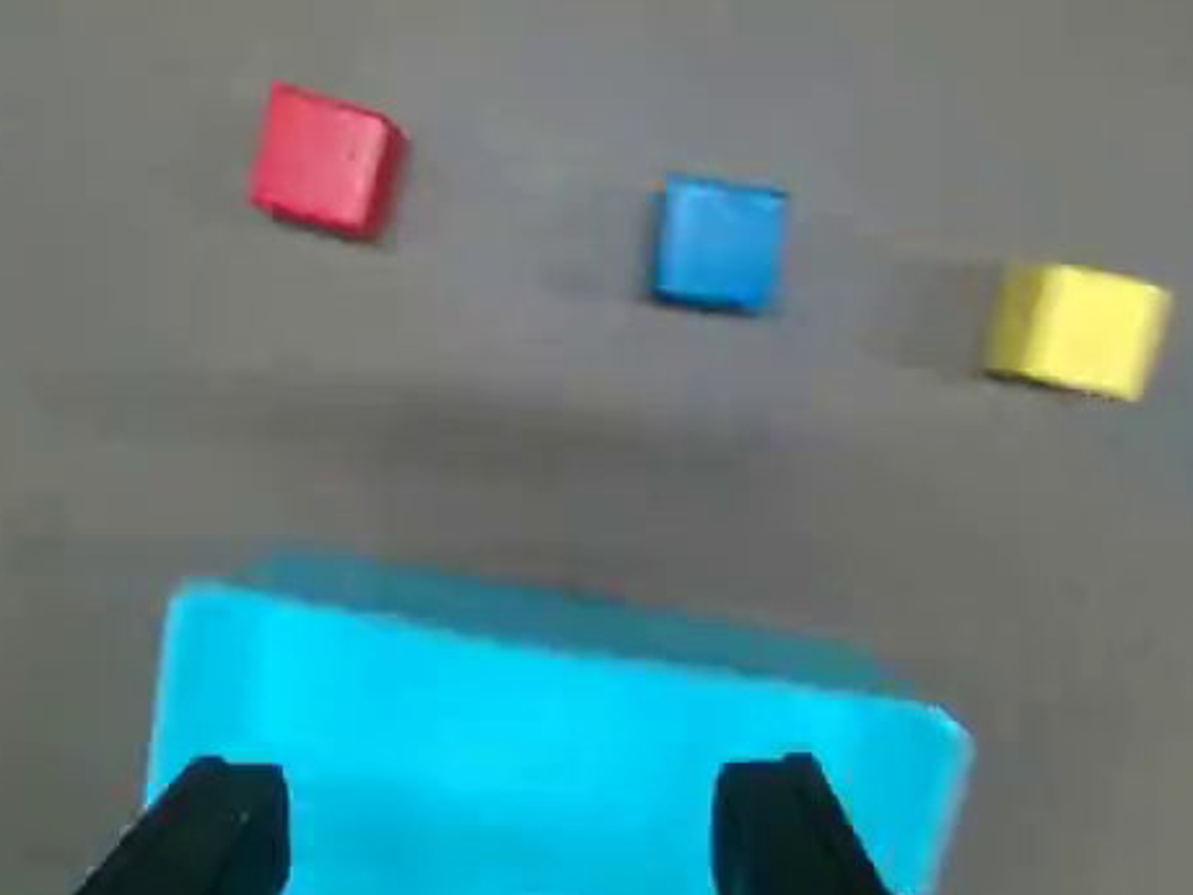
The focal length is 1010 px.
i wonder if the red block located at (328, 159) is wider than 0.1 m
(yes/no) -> No.
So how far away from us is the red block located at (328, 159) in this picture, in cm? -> I'd say 41.0 cm.
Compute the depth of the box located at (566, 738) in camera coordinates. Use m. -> 0.504 m from the camera.
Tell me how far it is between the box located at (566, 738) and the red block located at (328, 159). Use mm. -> Estimated: 295 mm.
